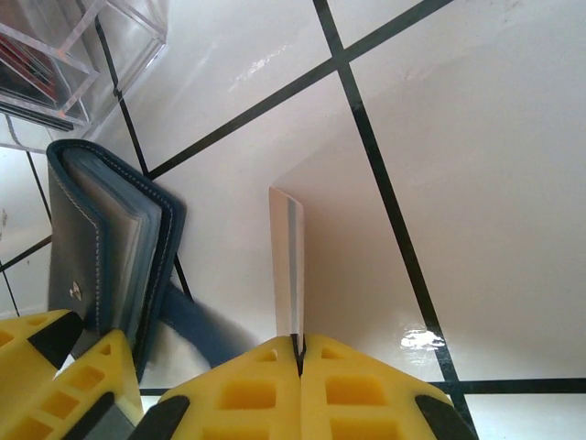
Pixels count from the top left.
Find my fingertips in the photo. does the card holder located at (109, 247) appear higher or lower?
higher
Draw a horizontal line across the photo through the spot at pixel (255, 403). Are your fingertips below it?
no
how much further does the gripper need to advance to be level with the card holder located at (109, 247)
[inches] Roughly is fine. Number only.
2
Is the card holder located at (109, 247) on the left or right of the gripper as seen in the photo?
left
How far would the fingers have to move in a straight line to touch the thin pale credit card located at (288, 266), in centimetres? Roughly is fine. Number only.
4
